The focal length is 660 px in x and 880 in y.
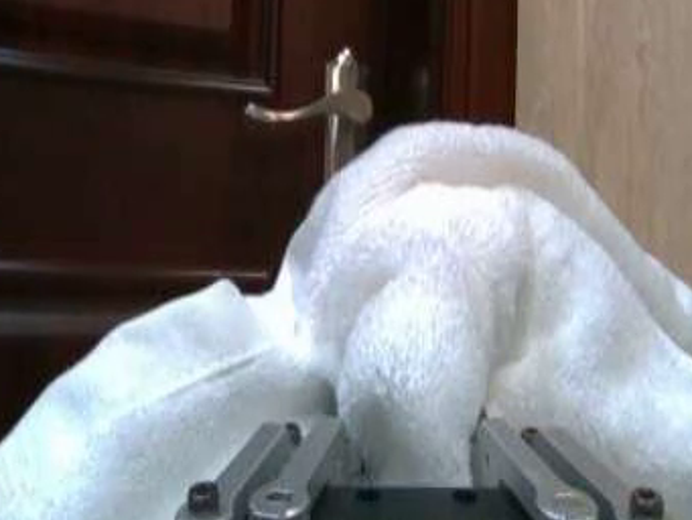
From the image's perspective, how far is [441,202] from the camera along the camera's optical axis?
0.210 metres

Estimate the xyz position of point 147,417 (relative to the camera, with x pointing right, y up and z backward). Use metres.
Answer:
(-0.054, -0.032, -0.184)

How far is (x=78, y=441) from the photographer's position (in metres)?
0.185

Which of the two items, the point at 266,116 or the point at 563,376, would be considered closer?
the point at 563,376

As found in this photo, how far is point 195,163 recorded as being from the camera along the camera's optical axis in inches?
24.97

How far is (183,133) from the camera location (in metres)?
0.630

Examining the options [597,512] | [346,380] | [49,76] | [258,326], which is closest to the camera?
[597,512]

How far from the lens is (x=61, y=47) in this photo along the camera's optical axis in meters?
0.603

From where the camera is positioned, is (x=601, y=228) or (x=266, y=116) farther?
(x=266, y=116)

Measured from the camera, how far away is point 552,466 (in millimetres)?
156

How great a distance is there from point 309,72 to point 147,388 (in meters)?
0.495

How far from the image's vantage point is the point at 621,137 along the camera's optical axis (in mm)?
629

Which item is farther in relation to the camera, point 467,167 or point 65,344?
point 65,344

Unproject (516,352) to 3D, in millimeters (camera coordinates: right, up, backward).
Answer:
(54, -21, -209)

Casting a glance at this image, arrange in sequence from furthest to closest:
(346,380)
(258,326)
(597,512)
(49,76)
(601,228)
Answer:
(49,76), (601,228), (258,326), (346,380), (597,512)

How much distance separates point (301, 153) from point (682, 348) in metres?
0.454

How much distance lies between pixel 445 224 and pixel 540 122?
447mm

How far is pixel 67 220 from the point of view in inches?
24.03

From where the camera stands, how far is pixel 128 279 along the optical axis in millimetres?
625

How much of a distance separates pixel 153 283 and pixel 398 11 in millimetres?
310

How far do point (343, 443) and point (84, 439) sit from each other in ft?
0.238

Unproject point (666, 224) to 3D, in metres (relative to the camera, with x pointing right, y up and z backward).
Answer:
(0.318, 0.027, -0.644)

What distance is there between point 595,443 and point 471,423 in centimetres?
5.8
